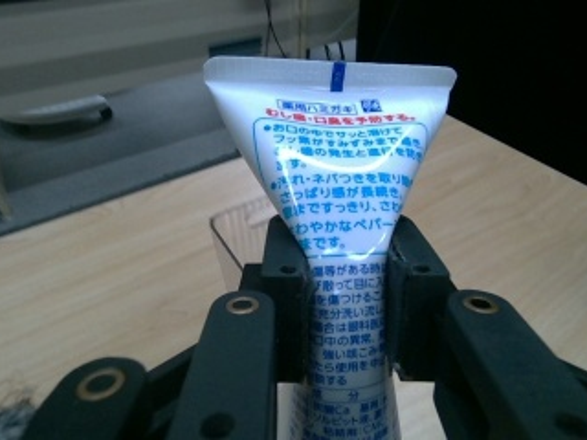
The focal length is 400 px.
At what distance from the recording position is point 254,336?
6.3cm

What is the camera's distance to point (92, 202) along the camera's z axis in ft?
4.571

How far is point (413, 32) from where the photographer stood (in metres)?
1.199

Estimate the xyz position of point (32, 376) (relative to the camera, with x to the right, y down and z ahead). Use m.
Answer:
(-0.197, 0.118, 0.298)

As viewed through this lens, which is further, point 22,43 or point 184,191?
point 22,43

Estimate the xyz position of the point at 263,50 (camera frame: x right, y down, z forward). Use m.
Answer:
(-0.114, -0.640, 1.501)

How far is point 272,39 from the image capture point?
58.84 inches

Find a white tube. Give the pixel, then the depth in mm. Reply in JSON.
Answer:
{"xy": [338, 156], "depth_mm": 90}

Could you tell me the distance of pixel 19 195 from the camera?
4.673 feet

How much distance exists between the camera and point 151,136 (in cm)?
173.9

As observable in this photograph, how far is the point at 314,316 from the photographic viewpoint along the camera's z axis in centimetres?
8.6

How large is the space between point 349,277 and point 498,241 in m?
0.382

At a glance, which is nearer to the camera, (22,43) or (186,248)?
(186,248)

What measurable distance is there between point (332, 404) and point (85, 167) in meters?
1.698

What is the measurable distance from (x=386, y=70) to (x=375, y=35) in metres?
1.347

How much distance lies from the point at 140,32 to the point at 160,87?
0.903 meters

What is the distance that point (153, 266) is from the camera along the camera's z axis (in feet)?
1.246

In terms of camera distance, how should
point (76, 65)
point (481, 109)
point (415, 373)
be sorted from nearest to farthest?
point (415, 373) → point (481, 109) → point (76, 65)
